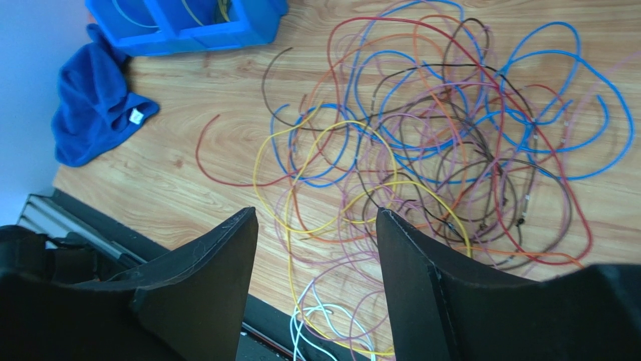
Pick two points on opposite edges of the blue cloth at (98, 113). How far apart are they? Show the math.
Physical size ~ 17.0 cm
Edges: (60, 72), (123, 141)
Apparent size = sqrt((123 - 60)**2 + (141 - 72)**2) = 93 px
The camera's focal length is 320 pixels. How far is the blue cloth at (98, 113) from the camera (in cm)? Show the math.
Depth = focal length * physical size / apparent size = 320 * 17.0 / 93 = 58.5 cm
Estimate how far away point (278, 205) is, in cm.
37.3
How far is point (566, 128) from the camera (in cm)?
26.0
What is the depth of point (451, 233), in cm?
27.9
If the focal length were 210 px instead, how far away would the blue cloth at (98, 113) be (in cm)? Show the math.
Depth = focal length * physical size / apparent size = 210 * 17.0 / 93 = 38.4 cm
